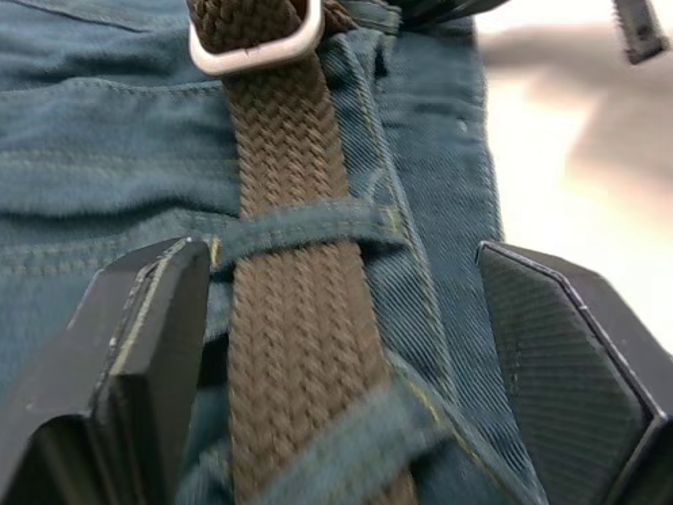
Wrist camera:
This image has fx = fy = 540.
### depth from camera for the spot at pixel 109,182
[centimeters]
18.8 cm

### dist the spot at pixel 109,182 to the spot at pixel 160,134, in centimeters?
2.7 cm

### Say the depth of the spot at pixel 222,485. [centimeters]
11.7 cm

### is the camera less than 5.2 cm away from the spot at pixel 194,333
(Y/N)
N

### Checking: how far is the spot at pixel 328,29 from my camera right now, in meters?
0.188 m

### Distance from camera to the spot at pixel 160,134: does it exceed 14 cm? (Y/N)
Y

